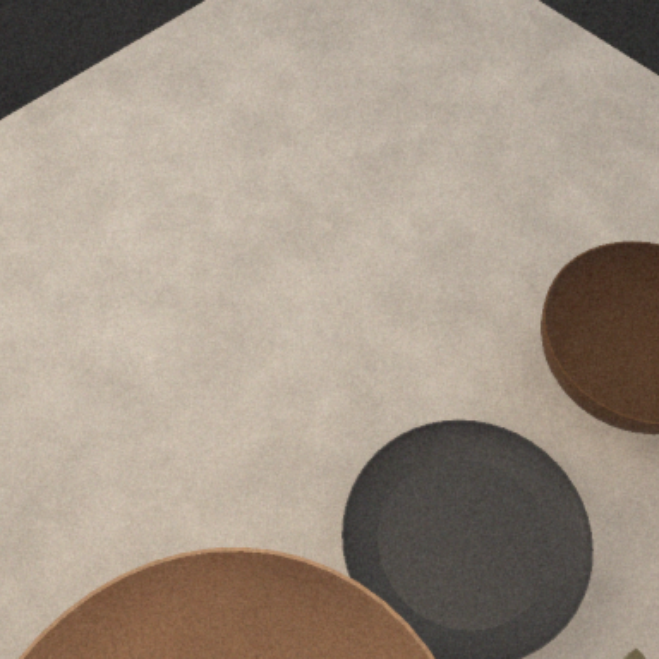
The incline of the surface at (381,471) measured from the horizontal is 29°.
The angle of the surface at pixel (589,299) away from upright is 43°.
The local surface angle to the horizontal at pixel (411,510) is 0°.
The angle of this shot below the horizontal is 59°.
